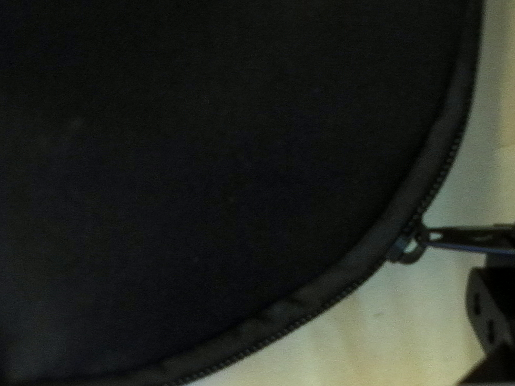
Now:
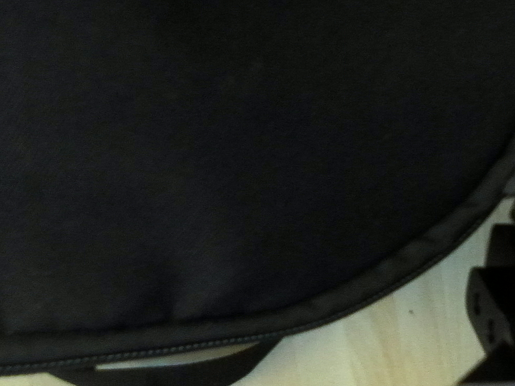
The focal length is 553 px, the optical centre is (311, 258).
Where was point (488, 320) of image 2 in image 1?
on the gripper
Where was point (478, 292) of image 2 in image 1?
on the gripper
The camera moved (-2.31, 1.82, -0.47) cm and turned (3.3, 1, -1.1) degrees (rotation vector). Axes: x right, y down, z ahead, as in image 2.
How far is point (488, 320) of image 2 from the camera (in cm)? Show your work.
Match in image 1: it moves with the camera, so can't triangulate
Depth ≈ 13.5 cm
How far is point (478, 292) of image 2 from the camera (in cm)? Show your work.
Match in image 1: it moves with the camera, so can't triangulate
Depth ≈ 14.4 cm
